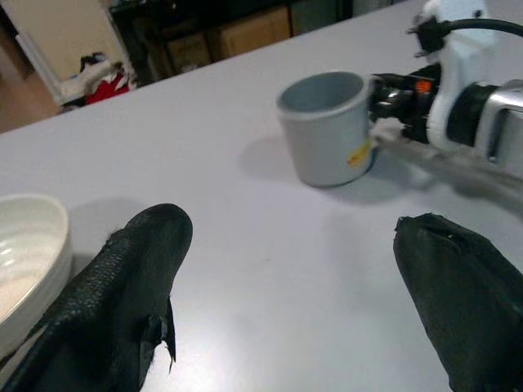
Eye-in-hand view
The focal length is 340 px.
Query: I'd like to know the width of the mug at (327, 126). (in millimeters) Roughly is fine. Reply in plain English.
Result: I'd estimate 73 mm.
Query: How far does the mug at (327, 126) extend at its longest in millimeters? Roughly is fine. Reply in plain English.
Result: Somewhere around 103 mm.
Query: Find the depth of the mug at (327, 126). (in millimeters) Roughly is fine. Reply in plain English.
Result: It's roughly 258 mm from the lens.
